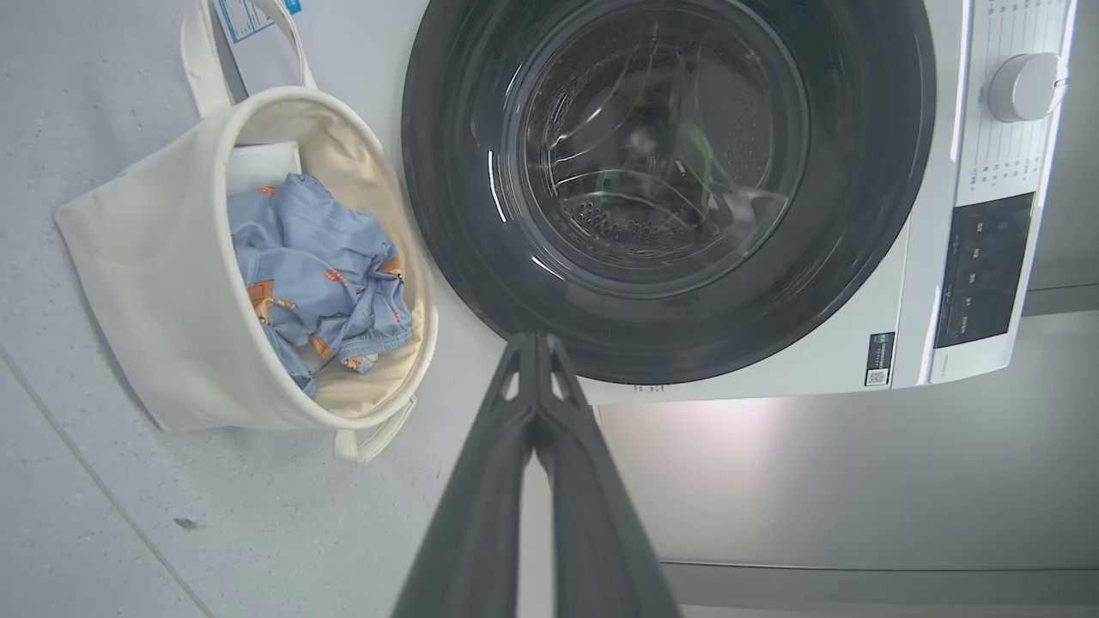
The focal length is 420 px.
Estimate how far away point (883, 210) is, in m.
0.38
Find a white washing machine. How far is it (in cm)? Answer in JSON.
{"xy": [726, 181], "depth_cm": 43.9}
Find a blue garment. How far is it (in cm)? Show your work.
Position in the image: (318, 263)
Endpoints: (287, 177), (359, 372)
Apparent size = √((359 − 287)² + (372 − 177)²) = 208 px
Actual size ≈ 20.5 cm
Depth = focal length × actual size / apparent size = 420 × 20.5 / 208 = 41.4 cm
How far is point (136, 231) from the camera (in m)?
0.32
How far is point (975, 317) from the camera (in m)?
0.43
